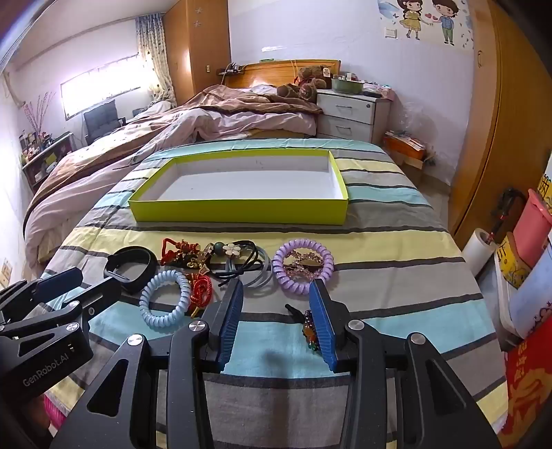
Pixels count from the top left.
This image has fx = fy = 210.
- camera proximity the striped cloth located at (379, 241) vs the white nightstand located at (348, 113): the striped cloth
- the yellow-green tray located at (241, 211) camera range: 23 cm
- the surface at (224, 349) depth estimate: 7 cm
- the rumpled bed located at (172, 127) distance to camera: 71 cm
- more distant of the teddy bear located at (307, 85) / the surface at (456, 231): the teddy bear located at (307, 85)
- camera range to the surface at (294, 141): 44 cm
